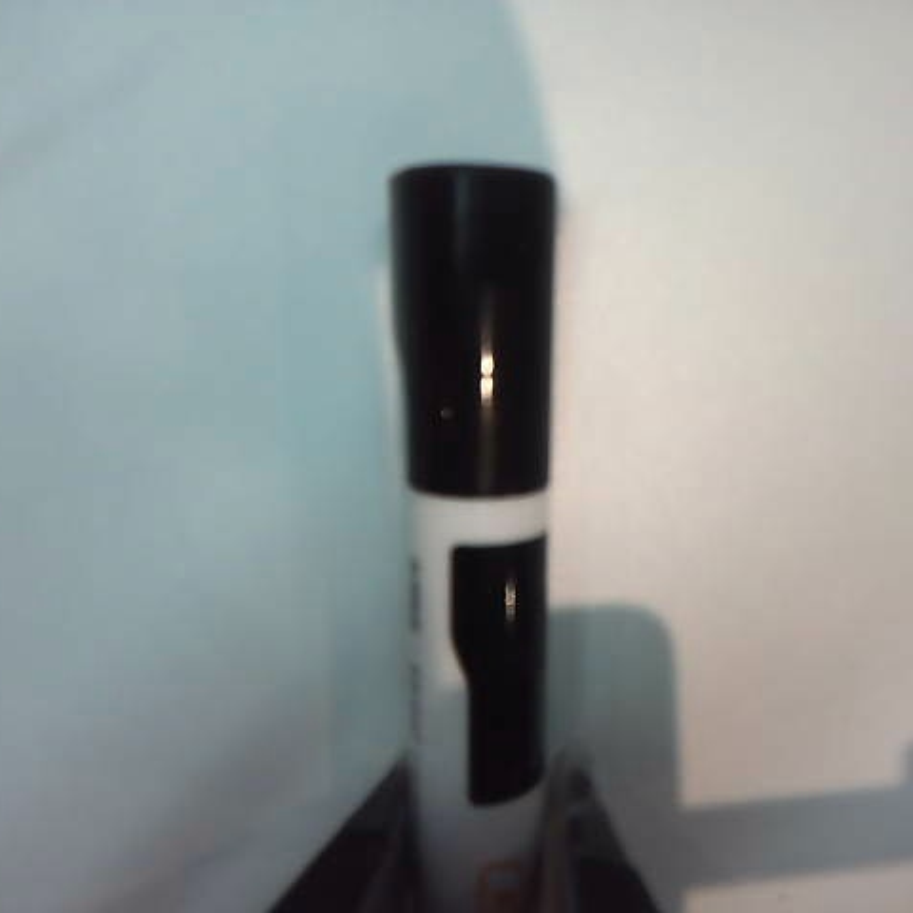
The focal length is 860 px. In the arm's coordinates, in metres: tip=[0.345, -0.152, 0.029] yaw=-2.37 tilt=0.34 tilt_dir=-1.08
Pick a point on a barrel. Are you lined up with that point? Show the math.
Barrel: at (476, 571)
Spot straight below the gripper: (481, 804)
Error right in the picture ≈ 0.000 m
Error up in the picture ≈ 0.028 m
Picture right, in the arm's axes = (cos(yaw), sin(yaw)) = (cos(-2.37), sin(-2.37)) = (-0.717, -0.697)
Picture up, in the arm's axes = (-sin(yaw), cos(yaw)) = (0.697, -0.717)
Move = error right · picture right + error up · picture up = 0.000 · (-0.717, -0.697) + 0.028 · (0.697, -0.717) = (0.020, -0.020) m
New position = tip + move = (0.345, -0.152) + (0.020, -0.020) = (0.365, -0.172) m
Distance to move = √(0.020² + (-0.020)²) = 0.028 m
Lined up (within 0.02 m)? 0.028 ≥ 0.02, so no
